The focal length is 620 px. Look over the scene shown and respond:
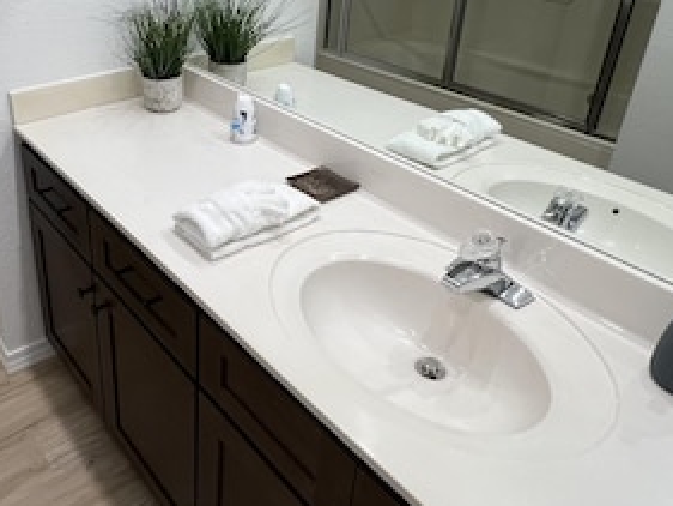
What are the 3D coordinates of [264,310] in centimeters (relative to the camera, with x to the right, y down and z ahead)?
(-12, 9, 100)

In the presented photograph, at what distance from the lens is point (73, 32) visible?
58.8 inches

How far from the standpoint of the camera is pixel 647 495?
83 centimetres

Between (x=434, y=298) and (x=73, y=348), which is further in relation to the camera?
(x=73, y=348)

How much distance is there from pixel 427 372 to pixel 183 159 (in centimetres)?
71

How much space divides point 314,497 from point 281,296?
0.95 feet

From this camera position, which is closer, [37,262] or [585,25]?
[585,25]

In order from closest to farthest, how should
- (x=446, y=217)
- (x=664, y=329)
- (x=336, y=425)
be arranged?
(x=336, y=425), (x=664, y=329), (x=446, y=217)

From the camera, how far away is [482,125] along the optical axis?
48.8 inches

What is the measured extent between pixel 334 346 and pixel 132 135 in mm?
795

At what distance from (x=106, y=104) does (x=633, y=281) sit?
1323mm

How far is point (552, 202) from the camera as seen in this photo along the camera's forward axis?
118cm

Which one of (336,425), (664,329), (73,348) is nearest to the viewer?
(336,425)

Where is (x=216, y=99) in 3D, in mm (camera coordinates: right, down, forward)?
(-338, -430, 1660)

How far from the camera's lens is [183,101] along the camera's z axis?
173cm

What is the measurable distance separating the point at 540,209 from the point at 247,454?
65 cm

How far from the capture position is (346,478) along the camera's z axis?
0.87 metres

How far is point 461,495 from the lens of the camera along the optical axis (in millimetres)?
782

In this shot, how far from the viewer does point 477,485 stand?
2.62ft

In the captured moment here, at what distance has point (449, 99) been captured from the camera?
1.27 m

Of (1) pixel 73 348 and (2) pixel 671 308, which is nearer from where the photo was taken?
(2) pixel 671 308

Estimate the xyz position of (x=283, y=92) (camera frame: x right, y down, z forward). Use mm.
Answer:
(-139, -408, 1528)

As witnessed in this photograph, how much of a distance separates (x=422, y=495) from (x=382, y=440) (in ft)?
0.26
